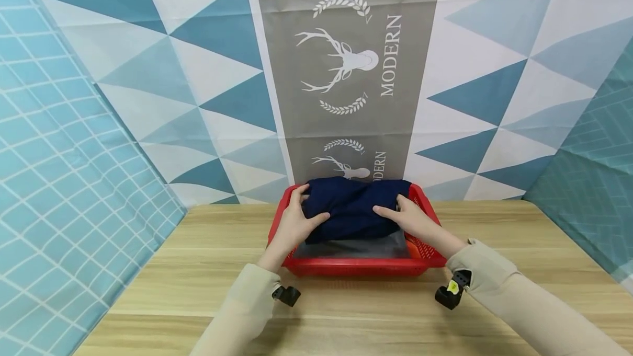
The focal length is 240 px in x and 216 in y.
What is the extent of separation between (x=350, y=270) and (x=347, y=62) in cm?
45.2

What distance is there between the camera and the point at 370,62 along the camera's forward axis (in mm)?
463

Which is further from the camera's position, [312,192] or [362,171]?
[362,171]

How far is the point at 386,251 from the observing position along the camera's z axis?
48.0cm

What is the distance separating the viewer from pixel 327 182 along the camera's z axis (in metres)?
0.50

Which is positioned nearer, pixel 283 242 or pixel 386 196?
pixel 283 242

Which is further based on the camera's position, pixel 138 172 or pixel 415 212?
pixel 138 172

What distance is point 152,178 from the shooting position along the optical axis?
2.160 feet

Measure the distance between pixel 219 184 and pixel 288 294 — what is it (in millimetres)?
445

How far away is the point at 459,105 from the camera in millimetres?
504

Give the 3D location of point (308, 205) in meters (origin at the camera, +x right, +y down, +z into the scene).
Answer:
(-0.015, 0.058, 0.459)

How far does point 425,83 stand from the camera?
48.2 cm

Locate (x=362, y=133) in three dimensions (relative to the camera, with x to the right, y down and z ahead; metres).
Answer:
(0.109, -0.116, 0.568)

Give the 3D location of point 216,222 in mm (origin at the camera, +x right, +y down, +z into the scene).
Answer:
(-287, 142, 708)

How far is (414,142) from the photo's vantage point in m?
0.58

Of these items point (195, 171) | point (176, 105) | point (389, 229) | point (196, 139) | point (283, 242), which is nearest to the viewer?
point (283, 242)

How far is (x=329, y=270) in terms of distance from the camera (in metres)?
0.49

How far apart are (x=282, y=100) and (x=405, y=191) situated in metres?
0.34

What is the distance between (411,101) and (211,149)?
1.635 ft

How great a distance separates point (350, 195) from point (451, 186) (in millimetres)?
366

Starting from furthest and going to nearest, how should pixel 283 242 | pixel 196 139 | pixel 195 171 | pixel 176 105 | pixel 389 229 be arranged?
pixel 195 171 > pixel 196 139 > pixel 176 105 > pixel 389 229 > pixel 283 242

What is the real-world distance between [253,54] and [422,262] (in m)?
0.55

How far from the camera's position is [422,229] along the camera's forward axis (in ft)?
1.24
